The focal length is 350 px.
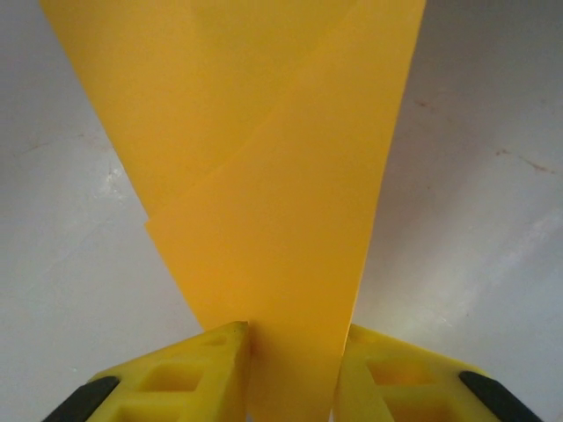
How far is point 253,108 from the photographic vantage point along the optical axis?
0.100 m

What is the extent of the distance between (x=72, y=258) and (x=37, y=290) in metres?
0.018

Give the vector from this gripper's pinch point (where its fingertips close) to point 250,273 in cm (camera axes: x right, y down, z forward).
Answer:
(-1.1, -1.7, 0.5)

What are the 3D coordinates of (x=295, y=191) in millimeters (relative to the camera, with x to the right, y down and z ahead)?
(4, -5, 97)

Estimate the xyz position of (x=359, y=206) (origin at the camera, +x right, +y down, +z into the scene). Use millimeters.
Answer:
(21, -1, 95)

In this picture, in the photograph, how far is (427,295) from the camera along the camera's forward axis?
9.7 centimetres

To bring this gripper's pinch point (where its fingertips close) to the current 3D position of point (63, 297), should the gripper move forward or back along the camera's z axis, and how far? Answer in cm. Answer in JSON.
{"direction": "forward", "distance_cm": 2.1}

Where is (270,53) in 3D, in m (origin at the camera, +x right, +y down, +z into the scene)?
(-0.003, -0.045, 0.099)

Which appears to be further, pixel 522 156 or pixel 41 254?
pixel 41 254

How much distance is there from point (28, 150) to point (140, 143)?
1.64 inches

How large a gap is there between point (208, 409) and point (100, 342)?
0.075 meters

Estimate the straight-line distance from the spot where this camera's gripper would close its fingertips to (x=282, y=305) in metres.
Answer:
0.009

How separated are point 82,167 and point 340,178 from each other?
83 mm

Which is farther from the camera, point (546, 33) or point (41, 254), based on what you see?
point (41, 254)

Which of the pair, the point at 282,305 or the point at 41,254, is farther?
the point at 41,254

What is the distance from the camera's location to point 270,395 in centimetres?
9.3

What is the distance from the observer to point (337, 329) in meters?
0.085

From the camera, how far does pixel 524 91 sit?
0.092m

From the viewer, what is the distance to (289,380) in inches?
3.62

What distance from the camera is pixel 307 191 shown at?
0.096m

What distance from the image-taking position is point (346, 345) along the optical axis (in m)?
0.075

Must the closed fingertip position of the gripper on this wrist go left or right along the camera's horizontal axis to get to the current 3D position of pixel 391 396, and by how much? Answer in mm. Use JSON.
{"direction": "right", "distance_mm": 17}

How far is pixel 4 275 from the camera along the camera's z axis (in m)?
0.117

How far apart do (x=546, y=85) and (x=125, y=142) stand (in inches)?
4.78

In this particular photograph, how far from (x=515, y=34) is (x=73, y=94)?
0.132 m
